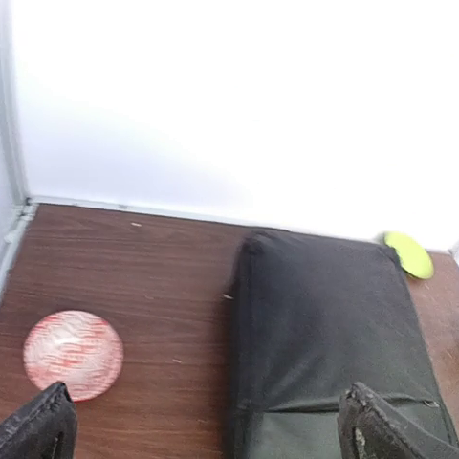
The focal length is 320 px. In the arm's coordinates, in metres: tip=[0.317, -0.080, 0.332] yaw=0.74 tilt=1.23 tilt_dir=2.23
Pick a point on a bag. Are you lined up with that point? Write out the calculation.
Bag: at (324, 325)
Where the gripper would land if lowered straight down: below the picture
Gap right in the picture ≈ 0.180 m
Gap up in the picture ≈ 0.153 m
Picture right, in the arm's axes = (cos(yaw), sin(yaw)) = (cos(0.74), sin(0.74)) = (0.738, 0.674)
Picture up, in the arm's axes = (-sin(yaw), cos(yaw)) = (-0.674, 0.738)
Move = gap right * picture right + gap up * picture up = 0.180 * (0.738, 0.674) + 0.153 * (-0.674, 0.738) = (0.030, 0.234) m
Target = tip + move = (0.317, -0.080) + (0.030, 0.234) = (0.347, 0.154) m
Distance to move = sqrt(0.030^2 + 0.234^2) = 0.236 m
Lined up (within 0.02 m)? 0.236 >= 0.02, so no
